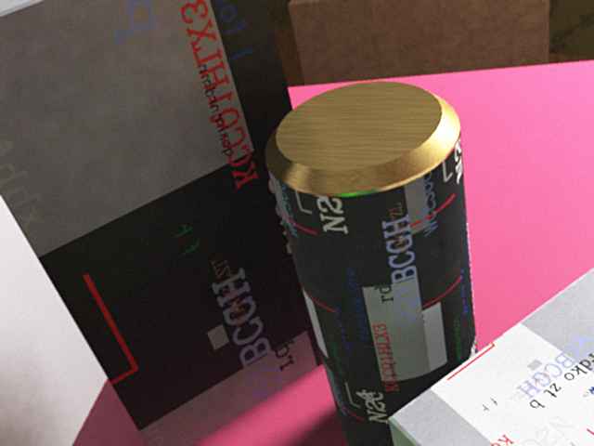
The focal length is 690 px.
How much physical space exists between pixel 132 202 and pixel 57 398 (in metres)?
0.588

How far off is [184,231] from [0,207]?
49.4cm

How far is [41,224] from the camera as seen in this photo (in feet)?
0.661

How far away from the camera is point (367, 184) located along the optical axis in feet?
0.544

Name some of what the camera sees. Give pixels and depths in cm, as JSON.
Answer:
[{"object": "can", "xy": [378, 243], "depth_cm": 17.6}]

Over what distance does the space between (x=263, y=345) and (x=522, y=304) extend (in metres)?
0.115

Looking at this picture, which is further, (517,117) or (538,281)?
(517,117)

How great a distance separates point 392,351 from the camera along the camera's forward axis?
0.659 ft

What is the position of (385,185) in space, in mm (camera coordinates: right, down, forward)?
(21, -9, 165)

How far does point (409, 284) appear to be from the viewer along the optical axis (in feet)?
0.609

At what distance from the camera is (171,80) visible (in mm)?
202

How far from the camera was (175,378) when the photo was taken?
25.6cm

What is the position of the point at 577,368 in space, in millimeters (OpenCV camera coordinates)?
(71, 37, 174)

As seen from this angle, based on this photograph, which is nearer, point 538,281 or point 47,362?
point 538,281

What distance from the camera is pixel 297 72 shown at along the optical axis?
8.931ft

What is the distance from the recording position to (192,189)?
0.223 metres

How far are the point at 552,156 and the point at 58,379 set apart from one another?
0.570 metres

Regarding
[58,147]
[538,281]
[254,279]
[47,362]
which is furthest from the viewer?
[47,362]
